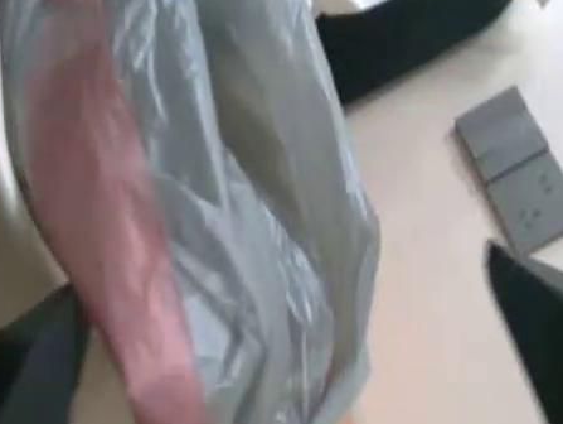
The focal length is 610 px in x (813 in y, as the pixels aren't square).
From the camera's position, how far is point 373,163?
870 millimetres

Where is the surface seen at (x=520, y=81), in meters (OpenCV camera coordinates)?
(0.321, -0.132, 0.850)

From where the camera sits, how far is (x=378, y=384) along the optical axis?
746 millimetres

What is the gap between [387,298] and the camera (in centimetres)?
78.4

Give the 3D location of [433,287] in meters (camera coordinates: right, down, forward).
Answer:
(0.188, 0.070, 0.774)

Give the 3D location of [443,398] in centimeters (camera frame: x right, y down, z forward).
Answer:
(18.7, 16.2, 71.8)

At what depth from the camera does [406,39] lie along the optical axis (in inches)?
34.40

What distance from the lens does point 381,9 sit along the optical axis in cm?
84.4

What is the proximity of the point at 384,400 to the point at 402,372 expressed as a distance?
34 mm

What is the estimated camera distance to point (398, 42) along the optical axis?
2.866 feet

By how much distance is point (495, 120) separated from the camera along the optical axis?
836mm

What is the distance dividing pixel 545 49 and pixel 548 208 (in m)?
0.19

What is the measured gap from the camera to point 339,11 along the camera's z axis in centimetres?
80.7

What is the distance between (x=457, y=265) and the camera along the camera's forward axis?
30.52 inches
